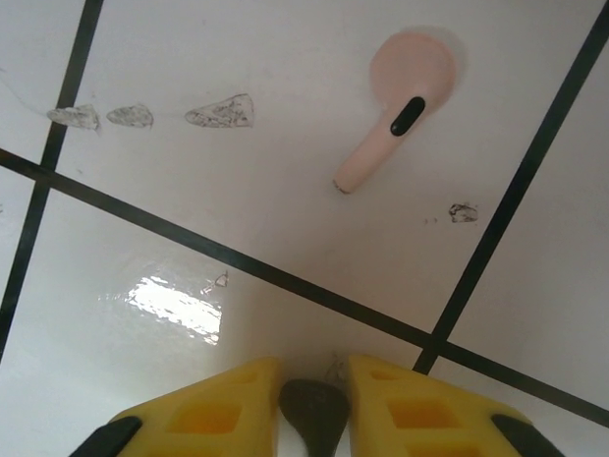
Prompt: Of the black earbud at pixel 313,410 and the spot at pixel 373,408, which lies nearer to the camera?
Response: the spot at pixel 373,408

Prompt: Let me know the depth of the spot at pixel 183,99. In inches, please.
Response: 3.4in

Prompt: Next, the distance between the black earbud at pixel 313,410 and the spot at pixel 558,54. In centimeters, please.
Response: 9.3cm

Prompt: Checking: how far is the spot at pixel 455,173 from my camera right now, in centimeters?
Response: 8.3cm

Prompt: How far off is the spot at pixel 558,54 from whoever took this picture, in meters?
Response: 0.078m

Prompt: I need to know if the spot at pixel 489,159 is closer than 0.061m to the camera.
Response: no

